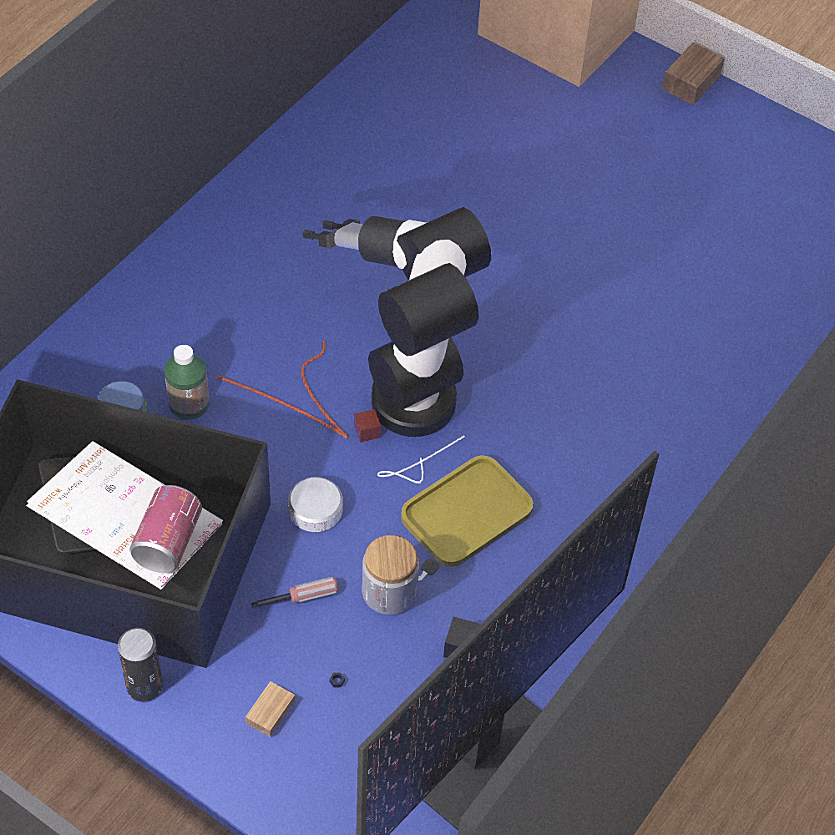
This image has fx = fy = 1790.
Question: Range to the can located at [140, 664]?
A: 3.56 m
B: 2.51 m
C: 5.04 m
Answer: B

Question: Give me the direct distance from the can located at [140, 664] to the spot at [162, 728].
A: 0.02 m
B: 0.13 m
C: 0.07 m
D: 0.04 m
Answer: B

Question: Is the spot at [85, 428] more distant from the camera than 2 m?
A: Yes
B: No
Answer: A

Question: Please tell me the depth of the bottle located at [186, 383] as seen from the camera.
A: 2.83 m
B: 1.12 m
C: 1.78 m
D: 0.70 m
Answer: A

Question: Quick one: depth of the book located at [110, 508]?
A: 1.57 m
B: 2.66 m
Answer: B

